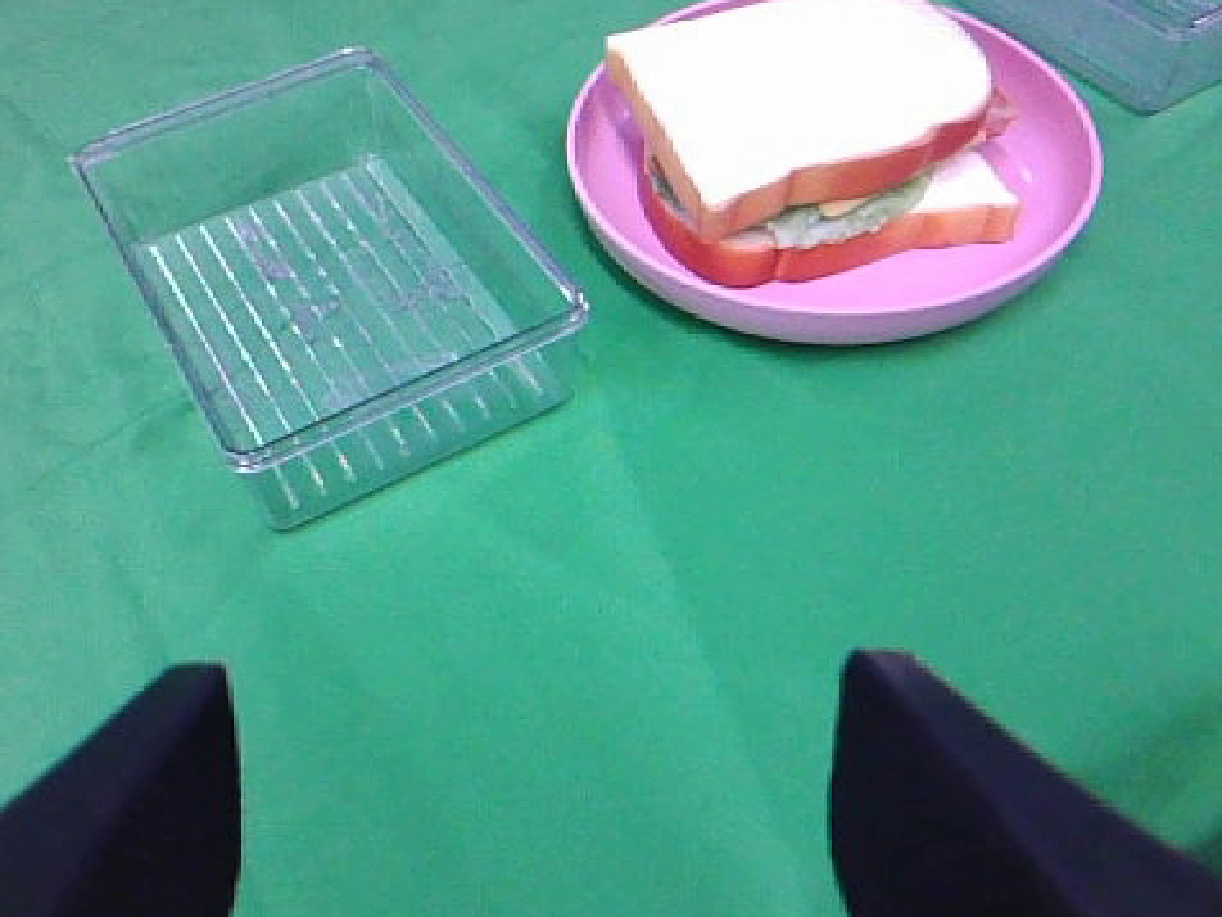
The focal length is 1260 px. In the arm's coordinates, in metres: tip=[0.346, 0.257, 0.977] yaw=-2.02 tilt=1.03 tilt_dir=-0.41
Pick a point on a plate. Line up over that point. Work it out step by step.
Plate: pixel (920, 291)
Spot straight below the gripper: below the picture
Offset right in the picture: about 0.143 m
Offset up in the picture: about 0.291 m
Picture right, in the arm's axes = (cos(yaw), sin(yaw)) = (cos(-2.02), sin(-2.02)) = (-0.434, -0.901)
Picture up, in the arm's axes = (-sin(yaw), cos(yaw)) = (0.901, -0.434)
Move = offset right * picture right + offset up * picture up = 0.143 * (-0.434, -0.901) + 0.291 * (0.901, -0.434) = (0.200, -0.255) m
New position = tip + move = (0.346, 0.257) + (0.200, -0.255) = (0.546, 0.002) m
Length of the move = sqrt(0.200^2 + (-0.255)^2) = 0.324 m
Lined up to begin with (within 0.02 m)? 0.324 >= 0.02, so no
